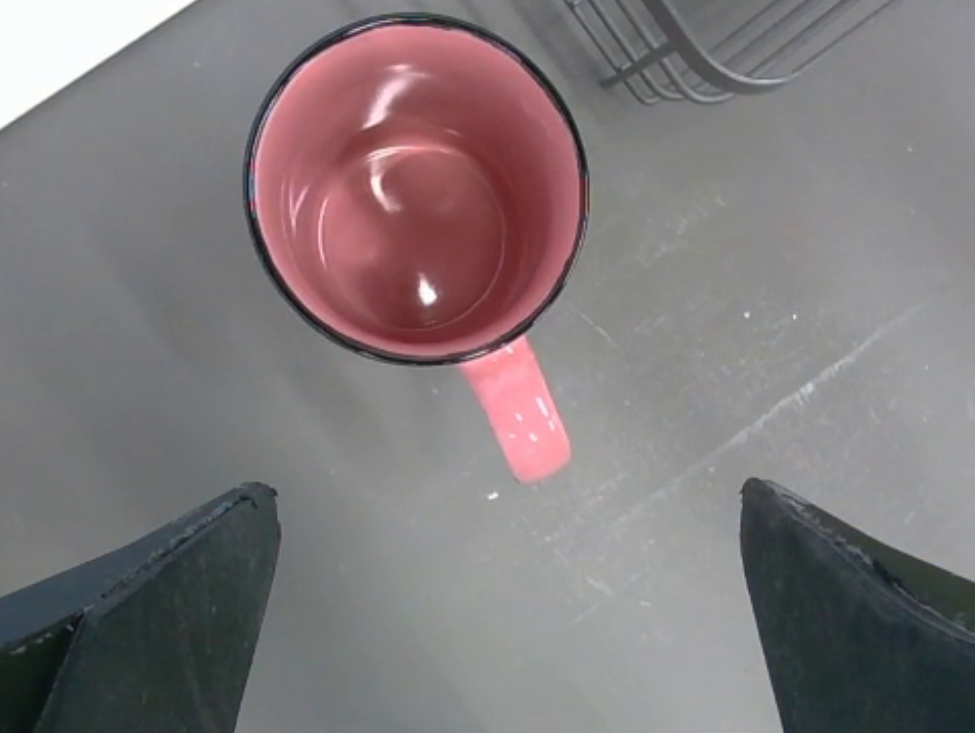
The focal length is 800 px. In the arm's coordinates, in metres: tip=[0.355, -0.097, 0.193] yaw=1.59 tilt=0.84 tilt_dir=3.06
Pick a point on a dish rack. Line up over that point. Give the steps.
Dish rack: pixel (704, 5)
Where the gripper would land: (460, 432)
Gap right in the image ~ 0.099 m
Gap up in the image ~ 0.173 m
Image right, in the arm's axes = (cos(yaw), sin(yaw)) = (cos(1.59), sin(1.59)) = (-0.019, 1.000)
Image up, in the arm's axes = (-sin(yaw), cos(yaw)) = (-1.000, -0.019)
Move = gap right * image right + gap up * image up = 0.099 * (-0.019, 1.000) + 0.173 * (-1.000, -0.019) = (-0.175, 0.096) m
Goal = tip + move = (0.355, -0.097) + (-0.175, 0.096) = (0.180, -0.001) m
Length of the move = sqrt((-0.175)**2 + 0.096**2) = 0.200 m
Lined up before the move (within 0.02 m)? 0.200 >= 0.02, so no
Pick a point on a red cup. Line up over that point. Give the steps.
Red cup: pixel (419, 178)
Where the gripper would land: (460, 432)
Gap right in the image ~ -0.016 m
Gap up in the image ~ 0.099 m
Image right, in the arm's axes = (cos(yaw), sin(yaw)) = (cos(1.59), sin(1.59)) = (-0.019, 1.000)
Image up, in the arm's axes = (-sin(yaw), cos(yaw)) = (-1.000, -0.019)
Move = gap right * image right + gap up * image up = -0.016 * (-0.019, 1.000) + 0.099 * (-1.000, -0.019) = (-0.099, -0.018) m
Goal = tip + move = (0.355, -0.097) + (-0.099, -0.018) = (0.256, -0.115) m
Length of the move = sqrt((-0.099)**2 + (-0.018)**2) = 0.101 m
Lined up before the move (within 0.02 m)? 0.101 >= 0.02, so no
